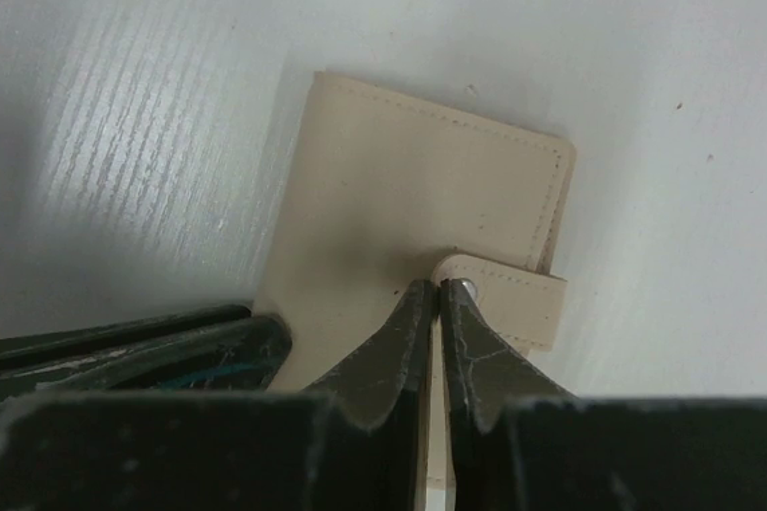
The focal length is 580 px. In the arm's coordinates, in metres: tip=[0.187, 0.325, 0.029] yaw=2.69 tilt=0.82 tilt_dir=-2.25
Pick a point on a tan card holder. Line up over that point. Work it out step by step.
Tan card holder: pixel (425, 188)
Spot straight below the gripper: (418, 275)
Error right in the image: about 0.000 m
Error up in the image: about 0.025 m
Image right, in the arm's axes = (cos(yaw), sin(yaw)) = (cos(2.69), sin(2.69)) = (-0.900, 0.436)
Image up, in the arm's axes = (-sin(yaw), cos(yaw)) = (-0.436, -0.900)
Move = error right * image right + error up * image up = 0.000 * (-0.900, 0.436) + 0.025 * (-0.436, -0.900) = (-0.011, -0.023) m
Target = tip + move = (0.187, 0.325) + (-0.011, -0.023) = (0.176, 0.302) m
Length of the move = sqrt((-0.011)^2 + (-0.023)^2) = 0.025 m
Lined up before moving (within 0.02 m)? 0.025 >= 0.02, so no
